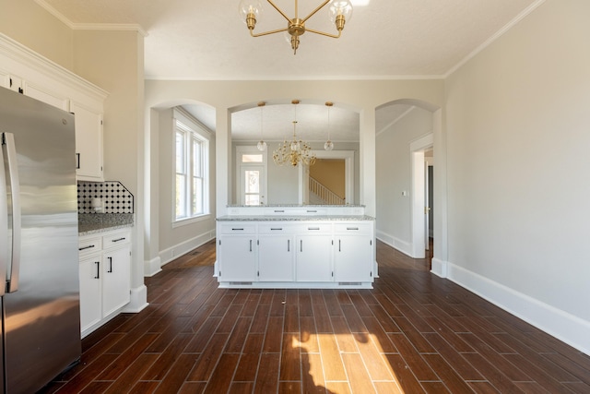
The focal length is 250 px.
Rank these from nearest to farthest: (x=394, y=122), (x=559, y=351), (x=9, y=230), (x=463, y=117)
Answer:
(x=9, y=230) < (x=559, y=351) < (x=463, y=117) < (x=394, y=122)

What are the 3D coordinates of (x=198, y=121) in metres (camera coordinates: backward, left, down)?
(-5.86, 2.25, -1.77)

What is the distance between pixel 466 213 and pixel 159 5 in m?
4.35

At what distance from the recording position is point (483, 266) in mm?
3135

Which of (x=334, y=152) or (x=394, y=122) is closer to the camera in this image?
(x=394, y=122)

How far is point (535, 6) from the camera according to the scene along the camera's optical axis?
7.89 ft

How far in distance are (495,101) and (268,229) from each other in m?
3.13

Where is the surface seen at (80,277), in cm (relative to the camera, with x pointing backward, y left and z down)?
(-206, 176, 66)

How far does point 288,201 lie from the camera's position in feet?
26.6

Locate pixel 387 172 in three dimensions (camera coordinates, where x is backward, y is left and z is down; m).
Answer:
(-6.37, -2.36, -0.63)

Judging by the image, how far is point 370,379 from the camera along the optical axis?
172 cm

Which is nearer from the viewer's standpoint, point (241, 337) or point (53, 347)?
point (53, 347)

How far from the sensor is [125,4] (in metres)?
2.45

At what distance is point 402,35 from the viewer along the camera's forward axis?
285 centimetres

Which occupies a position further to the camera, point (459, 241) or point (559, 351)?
point (459, 241)

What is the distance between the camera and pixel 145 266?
3.88m

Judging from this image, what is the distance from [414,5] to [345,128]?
4.22 meters

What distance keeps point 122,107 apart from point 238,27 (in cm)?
154

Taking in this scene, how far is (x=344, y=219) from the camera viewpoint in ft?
11.0

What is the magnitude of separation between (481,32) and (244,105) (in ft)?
10.2

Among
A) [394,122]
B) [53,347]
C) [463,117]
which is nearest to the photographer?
[53,347]

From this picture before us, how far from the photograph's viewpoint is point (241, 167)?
26.5 feet

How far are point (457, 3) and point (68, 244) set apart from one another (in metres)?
3.88
